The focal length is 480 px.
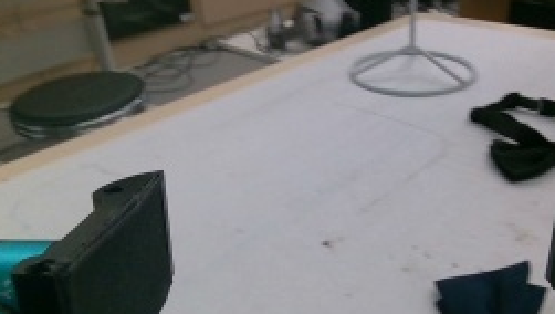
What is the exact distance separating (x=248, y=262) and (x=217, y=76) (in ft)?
7.482

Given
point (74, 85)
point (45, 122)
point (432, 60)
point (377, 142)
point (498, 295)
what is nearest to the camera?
point (498, 295)

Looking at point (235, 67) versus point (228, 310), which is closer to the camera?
point (228, 310)

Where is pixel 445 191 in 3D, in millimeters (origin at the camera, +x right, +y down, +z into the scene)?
(117, 24, 324)

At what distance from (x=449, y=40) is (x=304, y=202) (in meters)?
0.400

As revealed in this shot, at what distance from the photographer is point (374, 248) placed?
0.278m

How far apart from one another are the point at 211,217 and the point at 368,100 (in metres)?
0.219

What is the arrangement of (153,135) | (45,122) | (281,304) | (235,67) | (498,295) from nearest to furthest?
(498,295)
(281,304)
(153,135)
(45,122)
(235,67)

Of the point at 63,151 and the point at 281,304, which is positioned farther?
the point at 63,151

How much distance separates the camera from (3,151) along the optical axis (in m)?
1.858

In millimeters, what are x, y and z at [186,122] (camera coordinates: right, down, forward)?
(-84, -32, 459)

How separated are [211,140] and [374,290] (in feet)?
0.731

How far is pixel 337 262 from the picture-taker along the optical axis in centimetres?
27.3

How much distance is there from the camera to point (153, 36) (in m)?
2.879

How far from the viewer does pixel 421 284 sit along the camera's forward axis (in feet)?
0.820

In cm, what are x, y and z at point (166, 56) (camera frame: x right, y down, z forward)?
(-64.1, -58.8, 289.3)

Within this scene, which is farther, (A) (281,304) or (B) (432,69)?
(B) (432,69)

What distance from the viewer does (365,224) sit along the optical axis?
300 millimetres

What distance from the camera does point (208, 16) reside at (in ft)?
9.897

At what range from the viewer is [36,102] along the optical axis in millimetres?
1176

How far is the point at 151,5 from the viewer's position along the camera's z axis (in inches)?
111.19

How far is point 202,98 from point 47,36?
161.3cm

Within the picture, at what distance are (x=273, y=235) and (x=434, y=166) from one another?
0.137m
